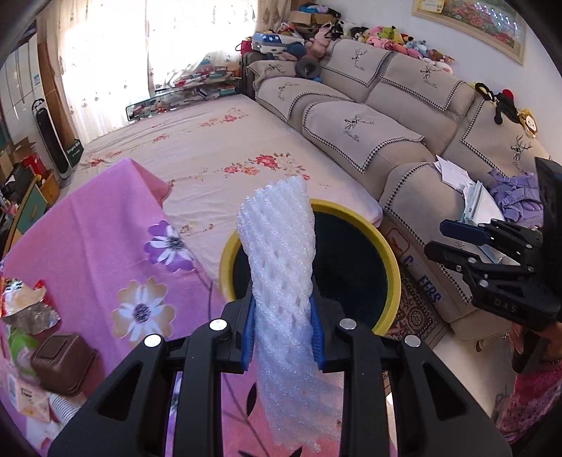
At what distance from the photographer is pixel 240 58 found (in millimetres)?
1875

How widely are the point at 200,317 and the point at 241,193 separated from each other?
882mm

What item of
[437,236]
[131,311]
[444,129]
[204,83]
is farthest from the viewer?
[204,83]

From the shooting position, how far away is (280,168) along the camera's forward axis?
1156 millimetres

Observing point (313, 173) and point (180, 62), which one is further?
point (180, 62)

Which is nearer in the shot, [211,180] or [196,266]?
[196,266]

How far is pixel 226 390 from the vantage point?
134mm

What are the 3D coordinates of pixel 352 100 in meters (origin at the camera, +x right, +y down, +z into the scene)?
(0.587, -1.049, 1.431)

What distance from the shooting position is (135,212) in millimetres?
221

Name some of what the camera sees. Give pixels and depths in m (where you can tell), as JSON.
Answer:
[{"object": "white foam fruit net", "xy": [281, 252]}, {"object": "crumpled foil wrapper", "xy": [28, 309]}, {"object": "yellow-rimmed trash bin", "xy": [388, 252], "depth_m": 0.277}, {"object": "brown plastic tray", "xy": [63, 362]}]

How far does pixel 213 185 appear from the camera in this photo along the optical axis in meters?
1.04

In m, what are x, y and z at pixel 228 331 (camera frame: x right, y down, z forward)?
(-0.019, 0.037, 0.073)

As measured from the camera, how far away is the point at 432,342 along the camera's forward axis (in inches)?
30.10

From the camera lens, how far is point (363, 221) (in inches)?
12.13

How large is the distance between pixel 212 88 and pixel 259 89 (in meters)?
0.62

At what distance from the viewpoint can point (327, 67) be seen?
1.56 m

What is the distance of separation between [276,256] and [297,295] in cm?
2.3

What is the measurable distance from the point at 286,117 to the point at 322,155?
453 millimetres
